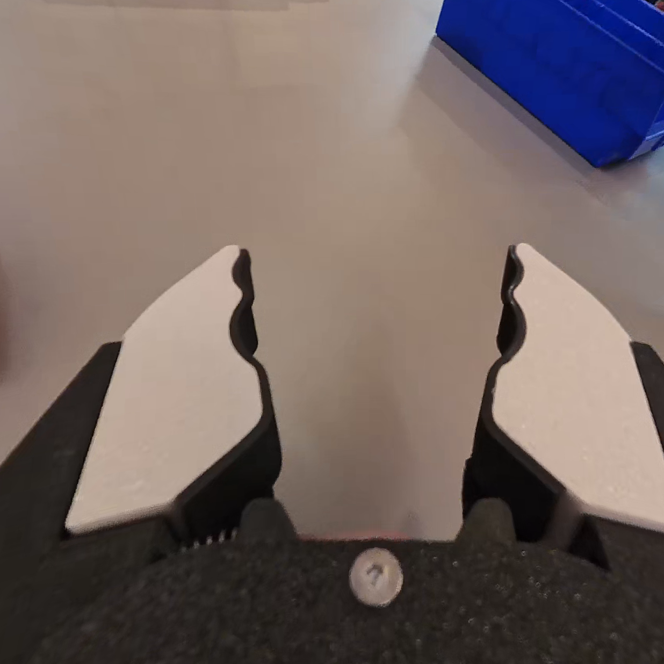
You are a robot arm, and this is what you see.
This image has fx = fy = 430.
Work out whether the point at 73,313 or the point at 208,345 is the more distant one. Between the point at 73,313 and the point at 208,345, the object deeper in the scene is the point at 73,313.
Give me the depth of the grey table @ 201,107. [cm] The depth of the grey table @ 201,107 is 31.1 cm.
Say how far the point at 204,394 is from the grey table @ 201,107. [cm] The grey table @ 201,107 lies at a distance from the point at 204,394 of about 29.8 cm.
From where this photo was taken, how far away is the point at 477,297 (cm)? The photo places the point at 477,297 at a depth of 27.4 cm.
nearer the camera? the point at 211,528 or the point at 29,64 Between the point at 211,528 and the point at 29,64, the one closer to the camera is the point at 211,528.
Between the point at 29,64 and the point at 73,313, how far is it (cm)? In the real scene, the point at 73,313 and the point at 29,64 are separated by 20.5 cm, point to point.
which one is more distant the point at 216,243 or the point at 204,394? Of the pair the point at 216,243 and the point at 204,394, the one farther out is the point at 216,243.
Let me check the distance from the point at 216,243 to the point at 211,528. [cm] Measured point to point, the point at 216,243 and the point at 211,528 are 20.2 cm apart.
